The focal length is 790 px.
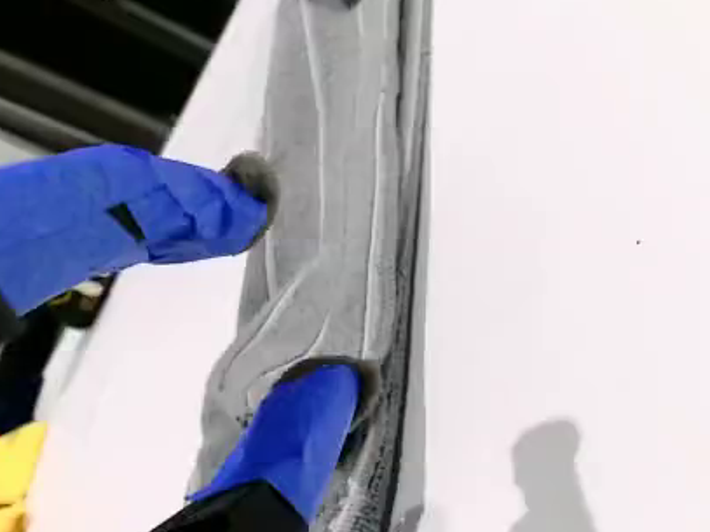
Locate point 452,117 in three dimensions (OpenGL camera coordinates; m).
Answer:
(0.032, 0.048, -0.258)

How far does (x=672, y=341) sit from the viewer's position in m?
0.144

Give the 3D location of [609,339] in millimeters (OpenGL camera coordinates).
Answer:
(52, -15, -158)

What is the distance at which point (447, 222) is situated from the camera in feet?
0.765

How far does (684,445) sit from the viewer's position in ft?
0.435

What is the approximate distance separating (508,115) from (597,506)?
4.80 inches

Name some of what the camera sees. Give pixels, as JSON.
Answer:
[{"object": "towel", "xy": [344, 138]}]

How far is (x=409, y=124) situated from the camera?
0.277 metres

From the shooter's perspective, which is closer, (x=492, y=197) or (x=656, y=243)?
(x=656, y=243)

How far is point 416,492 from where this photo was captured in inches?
7.71

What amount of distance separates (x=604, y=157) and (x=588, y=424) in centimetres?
6.5

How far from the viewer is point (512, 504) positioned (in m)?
0.164

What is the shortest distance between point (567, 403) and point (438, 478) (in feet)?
0.146

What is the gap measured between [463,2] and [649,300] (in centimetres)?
16.9

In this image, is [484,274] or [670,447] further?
[484,274]

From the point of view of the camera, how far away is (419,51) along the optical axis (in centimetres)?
29.6

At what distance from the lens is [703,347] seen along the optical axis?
137 millimetres
